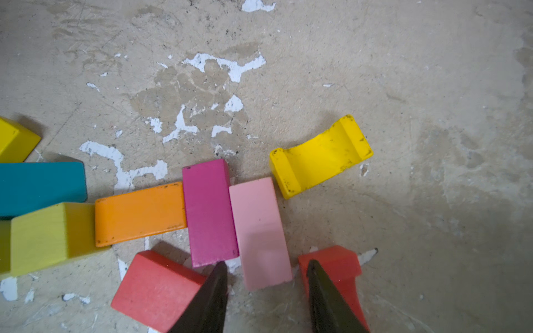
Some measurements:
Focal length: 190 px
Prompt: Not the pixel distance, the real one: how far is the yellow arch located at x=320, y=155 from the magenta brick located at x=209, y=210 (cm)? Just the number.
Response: 8.2

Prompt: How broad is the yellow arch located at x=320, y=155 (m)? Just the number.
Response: 0.029

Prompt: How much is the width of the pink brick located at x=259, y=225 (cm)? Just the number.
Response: 2.9

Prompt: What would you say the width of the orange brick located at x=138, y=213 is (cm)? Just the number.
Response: 2.8

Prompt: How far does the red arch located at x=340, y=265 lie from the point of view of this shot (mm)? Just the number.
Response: 99

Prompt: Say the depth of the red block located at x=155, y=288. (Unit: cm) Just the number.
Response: 11.0

